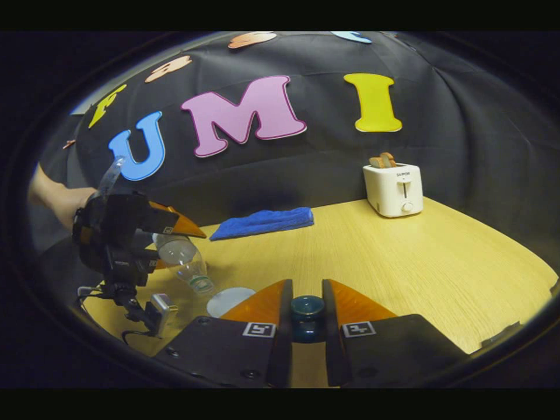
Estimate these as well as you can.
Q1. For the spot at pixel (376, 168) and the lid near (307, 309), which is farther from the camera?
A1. The spot at pixel (376, 168)

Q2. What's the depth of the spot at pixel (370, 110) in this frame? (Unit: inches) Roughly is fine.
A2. 19 inches

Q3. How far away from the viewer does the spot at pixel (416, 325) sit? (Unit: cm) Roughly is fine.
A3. 5 centimetres

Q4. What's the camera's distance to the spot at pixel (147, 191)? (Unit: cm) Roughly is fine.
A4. 66 centimetres

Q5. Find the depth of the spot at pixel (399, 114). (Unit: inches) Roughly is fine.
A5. 19 inches

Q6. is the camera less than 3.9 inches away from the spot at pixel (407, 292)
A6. No

